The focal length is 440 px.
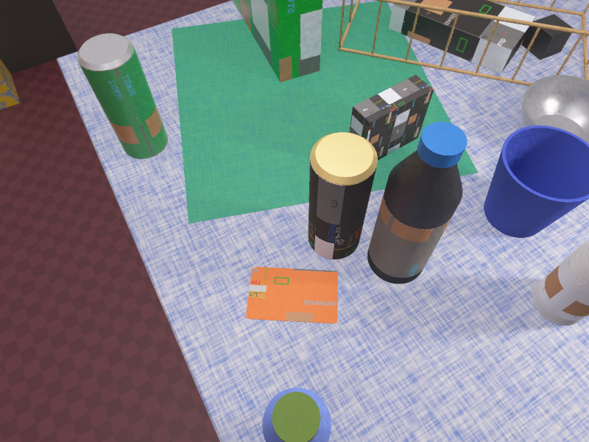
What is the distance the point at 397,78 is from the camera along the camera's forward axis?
22.82 inches

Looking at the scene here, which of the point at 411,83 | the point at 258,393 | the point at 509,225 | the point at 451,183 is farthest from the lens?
the point at 411,83

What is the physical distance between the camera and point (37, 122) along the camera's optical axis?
5.959ft

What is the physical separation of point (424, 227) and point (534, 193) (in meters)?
0.119

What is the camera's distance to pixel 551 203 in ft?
1.239

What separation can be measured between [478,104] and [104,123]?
1.541 ft

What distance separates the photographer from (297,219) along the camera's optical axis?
1.530 feet

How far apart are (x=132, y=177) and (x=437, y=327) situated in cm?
36.2

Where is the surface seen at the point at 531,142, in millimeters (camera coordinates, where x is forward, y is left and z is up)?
(430, -234, 77)

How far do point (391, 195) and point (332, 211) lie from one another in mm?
53

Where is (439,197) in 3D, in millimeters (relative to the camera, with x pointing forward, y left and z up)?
(312, -104, 17)

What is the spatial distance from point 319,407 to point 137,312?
121.1 centimetres

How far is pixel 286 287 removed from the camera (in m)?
0.425

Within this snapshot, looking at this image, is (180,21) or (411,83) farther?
(180,21)

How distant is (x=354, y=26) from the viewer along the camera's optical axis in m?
0.639

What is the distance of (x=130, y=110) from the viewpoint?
1.462 ft

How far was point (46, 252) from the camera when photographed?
149.5 cm

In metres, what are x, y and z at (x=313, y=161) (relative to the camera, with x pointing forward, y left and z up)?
(0.339, -0.015, 0.046)

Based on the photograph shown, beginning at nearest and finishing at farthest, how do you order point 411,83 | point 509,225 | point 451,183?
point 451,183 < point 509,225 < point 411,83

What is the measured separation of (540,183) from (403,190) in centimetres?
22.4

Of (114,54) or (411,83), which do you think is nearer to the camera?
(114,54)

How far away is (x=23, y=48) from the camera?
1.922 m
